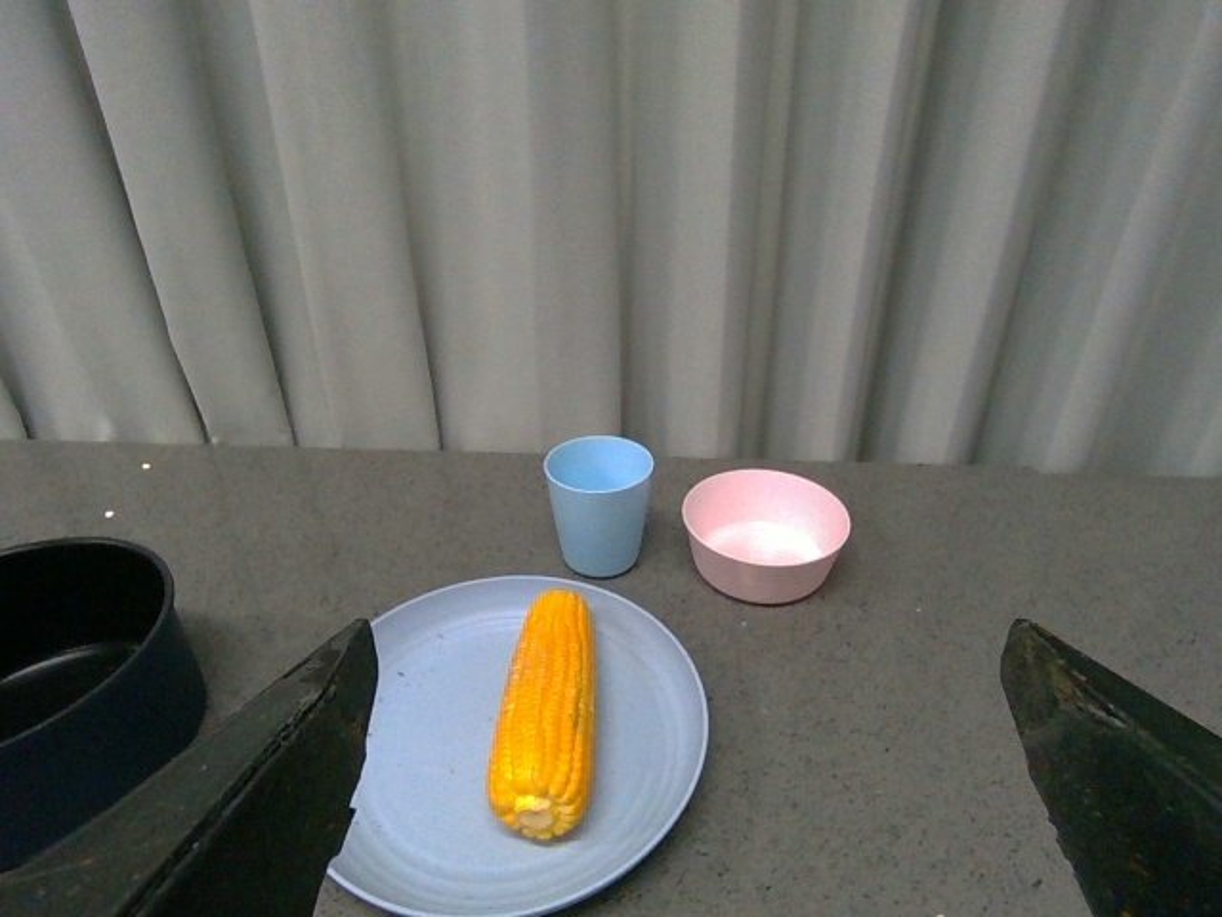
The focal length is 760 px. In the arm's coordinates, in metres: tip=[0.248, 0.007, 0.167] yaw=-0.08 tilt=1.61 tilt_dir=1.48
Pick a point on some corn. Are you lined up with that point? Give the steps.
Corn: at (541, 765)
Where the gripper would land if lowered vertically: below the picture
Gap right in the picture ≈ -0.047 m
Gap up in the picture ≈ 0.173 m
Picture right, in the arm's axes = (cos(yaw), sin(yaw)) = (cos(-0.08), sin(-0.08)) = (0.997, -0.080)
Picture up, in the arm's axes = (-sin(yaw), cos(yaw)) = (0.080, 0.997)
Move = gap right × picture right + gap up × picture up = -0.047 × (0.997, -0.080) + 0.173 × (0.080, 0.997) = (-0.033, 0.176) m
New position = tip + move = (0.248, 0.007) + (-0.033, 0.176) = (0.215, 0.183) m
Length of the move = √((-0.033)² + 0.176²) = 0.179 m
Lined up (within 0.02 m)? 0.179 ≥ 0.02, so no
